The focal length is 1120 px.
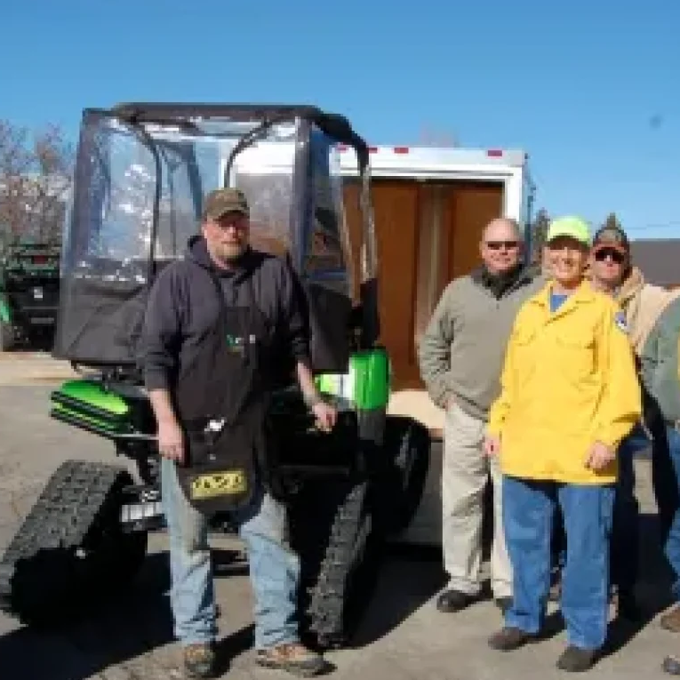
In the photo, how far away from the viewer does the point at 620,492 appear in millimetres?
5191

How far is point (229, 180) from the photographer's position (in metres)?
5.09

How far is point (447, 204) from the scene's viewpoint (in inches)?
455

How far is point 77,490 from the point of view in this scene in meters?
5.33

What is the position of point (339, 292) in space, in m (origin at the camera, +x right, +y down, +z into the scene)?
(0.00, -0.22, 5.15)

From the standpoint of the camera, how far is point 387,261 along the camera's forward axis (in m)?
11.9

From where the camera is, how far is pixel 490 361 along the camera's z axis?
5.13 meters

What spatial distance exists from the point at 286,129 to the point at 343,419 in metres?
1.33

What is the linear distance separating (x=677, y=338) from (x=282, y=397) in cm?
180

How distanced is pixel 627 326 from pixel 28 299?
47.5 ft

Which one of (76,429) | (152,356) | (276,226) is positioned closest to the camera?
(152,356)

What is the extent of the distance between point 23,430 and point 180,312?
22.7 feet

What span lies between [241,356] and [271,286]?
326 mm

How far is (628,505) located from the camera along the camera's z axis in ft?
17.2

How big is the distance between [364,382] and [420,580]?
1204mm

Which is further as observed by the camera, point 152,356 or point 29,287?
point 29,287

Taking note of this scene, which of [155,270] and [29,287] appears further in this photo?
[29,287]

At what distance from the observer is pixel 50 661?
14.9ft

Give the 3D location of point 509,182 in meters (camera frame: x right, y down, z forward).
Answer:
(1.55, -1.44, 10.20)

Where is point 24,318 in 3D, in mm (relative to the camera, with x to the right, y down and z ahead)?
(-5038, -340, 18078)

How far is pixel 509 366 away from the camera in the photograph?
4.75 m

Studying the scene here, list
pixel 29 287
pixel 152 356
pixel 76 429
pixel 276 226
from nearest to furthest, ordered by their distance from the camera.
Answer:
pixel 152 356
pixel 276 226
pixel 76 429
pixel 29 287

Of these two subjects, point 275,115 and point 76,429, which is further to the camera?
point 76,429
